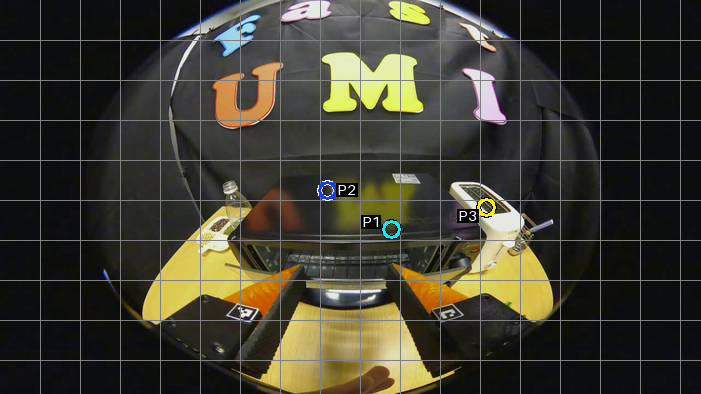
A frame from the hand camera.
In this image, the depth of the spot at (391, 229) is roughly 18.2 cm.
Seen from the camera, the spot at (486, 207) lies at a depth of 26.3 cm.
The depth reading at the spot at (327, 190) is 27.6 cm.
